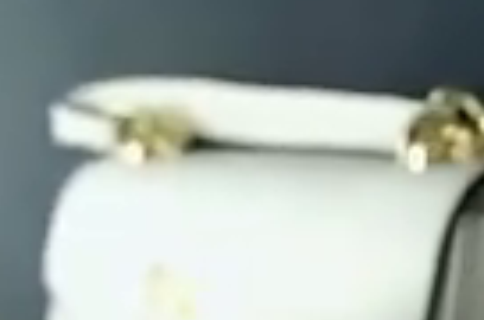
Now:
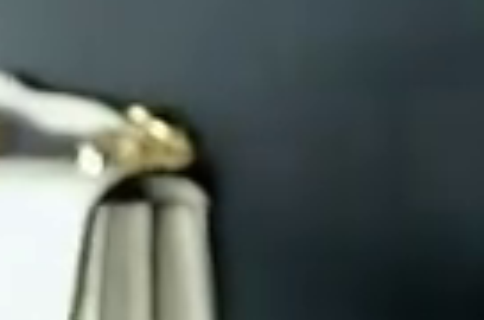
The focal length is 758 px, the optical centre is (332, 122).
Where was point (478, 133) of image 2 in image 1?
out of view
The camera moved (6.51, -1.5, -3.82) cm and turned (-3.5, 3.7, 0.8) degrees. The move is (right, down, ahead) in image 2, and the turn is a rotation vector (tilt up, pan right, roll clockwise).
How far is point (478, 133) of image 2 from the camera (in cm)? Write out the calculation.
In image 1: out of view, so can't triangulate
Estimated depth ≈ 18.9 cm
